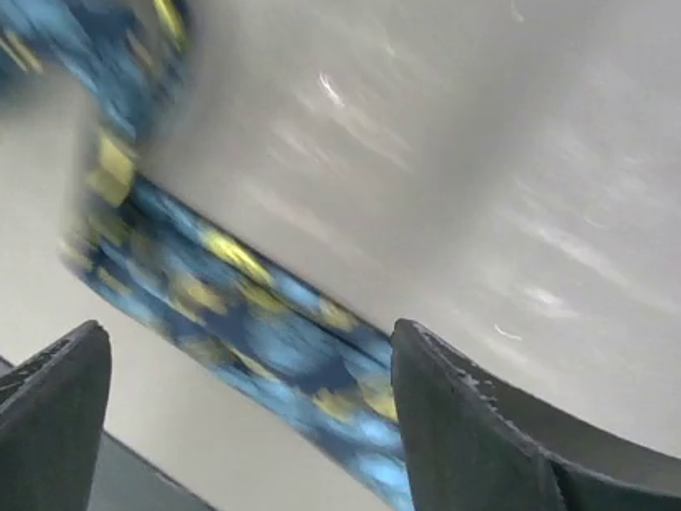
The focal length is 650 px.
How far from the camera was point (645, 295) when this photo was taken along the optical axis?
0.285m

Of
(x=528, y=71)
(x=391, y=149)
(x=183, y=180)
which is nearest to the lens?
(x=528, y=71)

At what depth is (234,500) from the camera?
36.6 cm

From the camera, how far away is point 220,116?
1.007 ft

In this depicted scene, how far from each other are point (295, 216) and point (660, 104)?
158 mm

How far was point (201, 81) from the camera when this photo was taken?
0.999ft

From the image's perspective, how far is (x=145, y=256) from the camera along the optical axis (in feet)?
1.069

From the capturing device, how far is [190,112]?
31.0cm

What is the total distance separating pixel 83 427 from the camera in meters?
0.120

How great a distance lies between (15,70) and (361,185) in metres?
0.197

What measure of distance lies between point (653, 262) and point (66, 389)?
9.72 inches

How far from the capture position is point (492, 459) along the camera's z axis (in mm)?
90

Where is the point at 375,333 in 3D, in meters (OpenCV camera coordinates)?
(0.016, 0.038, 0.318)

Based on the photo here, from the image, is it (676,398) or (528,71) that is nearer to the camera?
(528,71)

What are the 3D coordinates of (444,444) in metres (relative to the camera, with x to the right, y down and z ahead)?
(0.017, 0.032, 0.111)

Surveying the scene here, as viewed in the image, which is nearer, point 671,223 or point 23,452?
point 23,452

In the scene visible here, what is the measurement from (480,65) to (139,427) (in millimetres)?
269

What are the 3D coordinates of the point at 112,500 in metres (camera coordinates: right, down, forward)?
(-0.141, 0.152, 0.389)

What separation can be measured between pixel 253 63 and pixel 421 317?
14.3 centimetres

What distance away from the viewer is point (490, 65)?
10.77 inches

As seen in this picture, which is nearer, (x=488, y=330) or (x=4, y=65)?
(x=488, y=330)

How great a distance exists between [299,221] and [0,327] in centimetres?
20.8

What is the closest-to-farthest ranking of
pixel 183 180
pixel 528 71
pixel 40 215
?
pixel 528 71, pixel 183 180, pixel 40 215
